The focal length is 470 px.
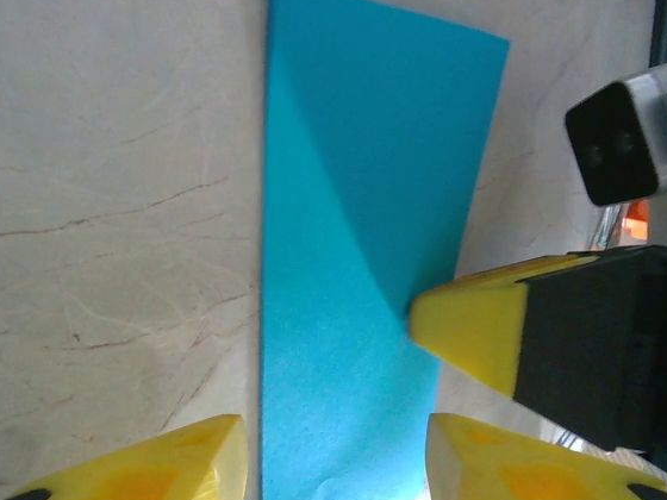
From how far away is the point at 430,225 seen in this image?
15.5 cm

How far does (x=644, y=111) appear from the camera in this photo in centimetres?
15.2

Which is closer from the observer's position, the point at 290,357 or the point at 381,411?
the point at 290,357

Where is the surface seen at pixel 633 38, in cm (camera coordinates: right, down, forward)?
(18.0, -12.7, 28.2)

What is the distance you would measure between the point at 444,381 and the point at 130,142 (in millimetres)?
172

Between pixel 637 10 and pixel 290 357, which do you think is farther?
pixel 637 10

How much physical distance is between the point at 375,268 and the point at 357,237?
0.050 ft

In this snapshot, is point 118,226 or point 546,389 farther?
point 546,389

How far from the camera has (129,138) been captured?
76 millimetres

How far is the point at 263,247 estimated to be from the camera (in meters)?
0.105

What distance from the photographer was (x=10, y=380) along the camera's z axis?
72 millimetres

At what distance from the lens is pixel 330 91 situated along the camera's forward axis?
10.6cm

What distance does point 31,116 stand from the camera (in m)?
0.065

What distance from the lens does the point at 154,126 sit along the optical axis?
79 mm

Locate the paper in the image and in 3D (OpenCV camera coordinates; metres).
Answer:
(362, 273), at (0.008, 0.007, 0.134)

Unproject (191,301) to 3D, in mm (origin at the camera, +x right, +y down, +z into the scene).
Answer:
(-29, 10, 94)

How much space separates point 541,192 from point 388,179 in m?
0.136

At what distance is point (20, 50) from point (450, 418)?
8.9cm
